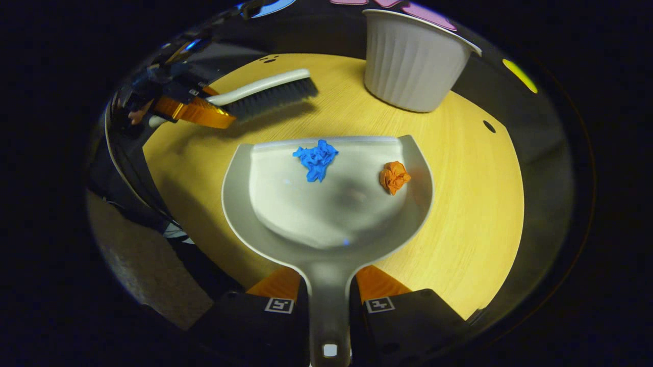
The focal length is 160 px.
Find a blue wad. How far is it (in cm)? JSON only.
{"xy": [316, 159], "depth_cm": 17.4}
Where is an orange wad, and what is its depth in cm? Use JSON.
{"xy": [395, 176], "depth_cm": 16.2}
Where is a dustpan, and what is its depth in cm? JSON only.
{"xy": [326, 204], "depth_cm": 16.9}
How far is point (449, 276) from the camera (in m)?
0.14
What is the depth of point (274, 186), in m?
0.18
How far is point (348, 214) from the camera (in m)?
0.16
